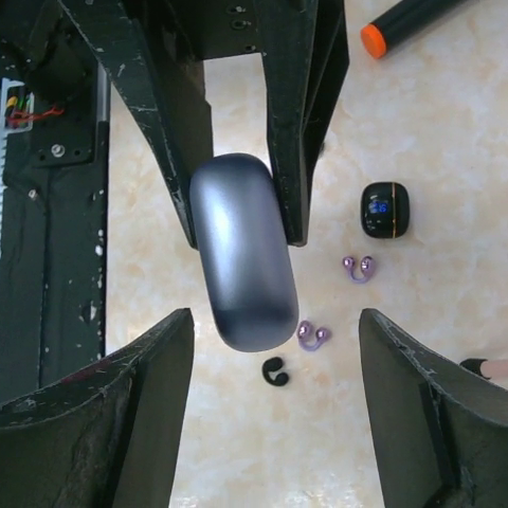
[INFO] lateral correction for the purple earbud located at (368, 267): Right
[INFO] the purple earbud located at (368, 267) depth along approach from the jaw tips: 0.184 metres
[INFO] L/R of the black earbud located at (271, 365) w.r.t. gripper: Left
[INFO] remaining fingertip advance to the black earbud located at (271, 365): 0.112 metres
